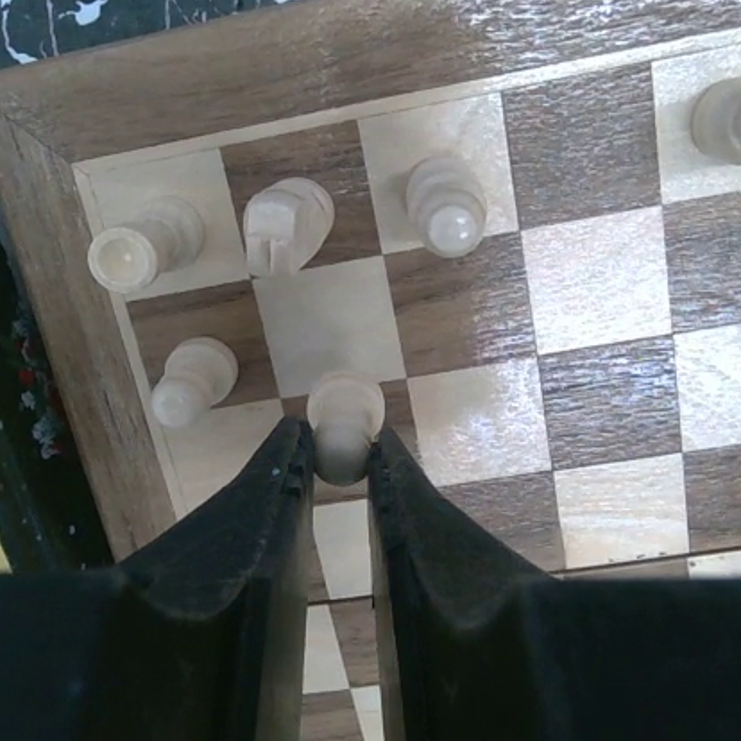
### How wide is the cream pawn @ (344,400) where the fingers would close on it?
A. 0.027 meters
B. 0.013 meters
B

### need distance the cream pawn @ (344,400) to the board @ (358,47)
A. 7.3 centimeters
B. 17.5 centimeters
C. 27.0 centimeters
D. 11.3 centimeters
A

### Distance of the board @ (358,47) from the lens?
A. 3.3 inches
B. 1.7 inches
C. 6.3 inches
C

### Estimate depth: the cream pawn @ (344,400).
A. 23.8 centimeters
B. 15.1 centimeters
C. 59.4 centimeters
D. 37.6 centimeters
B

